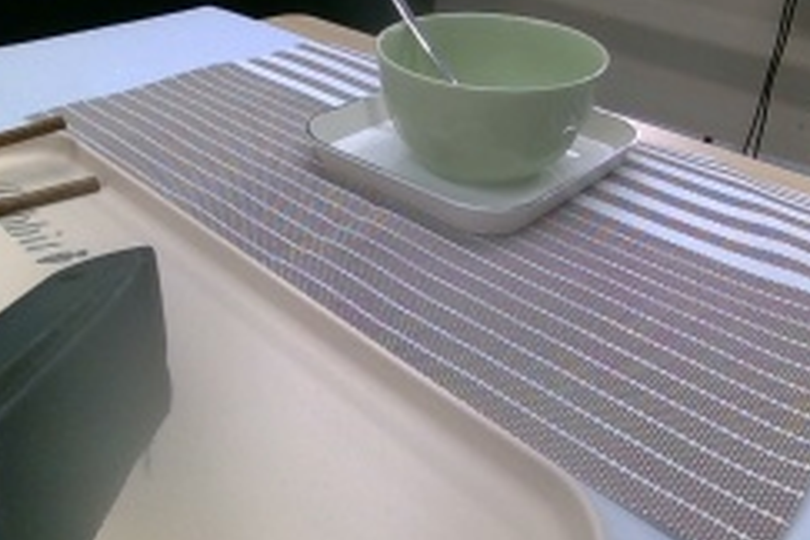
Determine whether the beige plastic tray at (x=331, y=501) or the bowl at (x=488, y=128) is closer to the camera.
The beige plastic tray is the nearer one.

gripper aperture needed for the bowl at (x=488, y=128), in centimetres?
Something like 10.0 centimetres.

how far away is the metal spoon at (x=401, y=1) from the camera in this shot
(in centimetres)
The camera is 40.9 centimetres from the metal spoon at (x=401, y=1).

